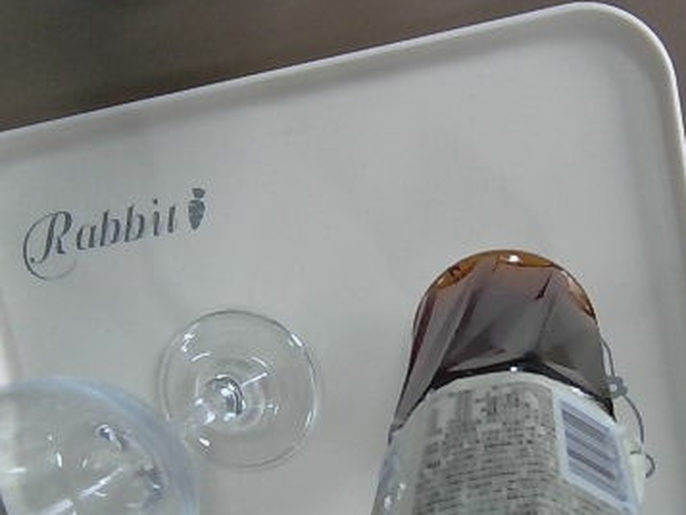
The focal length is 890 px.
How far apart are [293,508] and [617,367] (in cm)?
15.2

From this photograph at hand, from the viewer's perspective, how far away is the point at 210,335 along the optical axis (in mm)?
387

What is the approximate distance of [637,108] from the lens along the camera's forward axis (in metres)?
0.334

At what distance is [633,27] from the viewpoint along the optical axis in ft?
1.077

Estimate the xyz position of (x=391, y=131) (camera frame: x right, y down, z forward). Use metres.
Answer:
(0.019, -0.050, 0.359)

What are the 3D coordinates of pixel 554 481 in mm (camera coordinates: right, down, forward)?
(39, 42, 161)

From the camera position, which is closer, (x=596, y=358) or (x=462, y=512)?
(x=462, y=512)

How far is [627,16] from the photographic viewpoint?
1.075 ft

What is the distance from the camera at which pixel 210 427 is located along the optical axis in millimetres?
388

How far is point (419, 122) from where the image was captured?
1.168 ft

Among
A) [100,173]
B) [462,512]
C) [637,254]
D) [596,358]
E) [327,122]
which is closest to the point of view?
[462,512]

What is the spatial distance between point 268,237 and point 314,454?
9.5 centimetres

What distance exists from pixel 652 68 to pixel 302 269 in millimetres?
160

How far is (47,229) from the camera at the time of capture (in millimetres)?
402

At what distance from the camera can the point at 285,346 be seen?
1.242 feet

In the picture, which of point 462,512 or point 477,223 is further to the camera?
point 477,223

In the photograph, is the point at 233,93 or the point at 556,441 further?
the point at 233,93

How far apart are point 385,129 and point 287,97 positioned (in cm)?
4.2

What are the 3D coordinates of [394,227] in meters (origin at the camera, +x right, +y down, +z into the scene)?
(0.021, -0.012, 0.363)

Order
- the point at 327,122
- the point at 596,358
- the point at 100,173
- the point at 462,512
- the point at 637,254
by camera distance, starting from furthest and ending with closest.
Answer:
the point at 100,173 > the point at 327,122 > the point at 637,254 > the point at 596,358 > the point at 462,512

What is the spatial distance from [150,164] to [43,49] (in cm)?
6.6

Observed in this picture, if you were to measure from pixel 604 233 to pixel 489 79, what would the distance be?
0.075m

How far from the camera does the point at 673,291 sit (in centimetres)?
33.7
